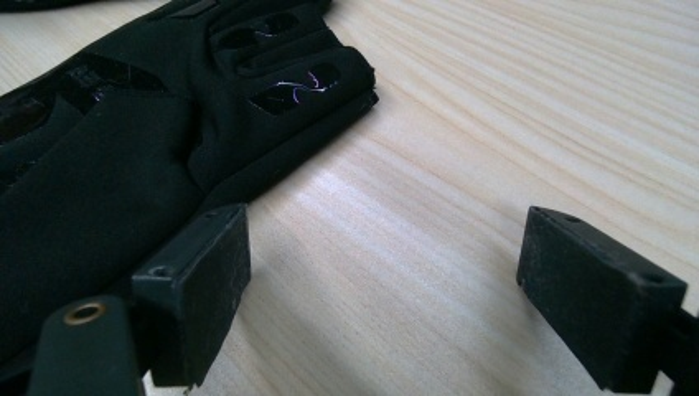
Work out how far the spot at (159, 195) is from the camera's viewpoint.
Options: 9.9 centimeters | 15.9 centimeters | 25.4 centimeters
9.9 centimeters
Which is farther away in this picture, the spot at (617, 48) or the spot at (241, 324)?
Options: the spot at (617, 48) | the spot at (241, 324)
the spot at (617, 48)
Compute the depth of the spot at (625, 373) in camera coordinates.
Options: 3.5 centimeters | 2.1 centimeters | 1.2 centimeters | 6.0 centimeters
6.0 centimeters
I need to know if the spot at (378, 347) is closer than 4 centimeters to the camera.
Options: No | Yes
No
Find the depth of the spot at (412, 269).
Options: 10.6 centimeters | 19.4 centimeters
10.6 centimeters
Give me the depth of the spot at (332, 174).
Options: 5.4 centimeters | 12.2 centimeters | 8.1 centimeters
12.2 centimeters
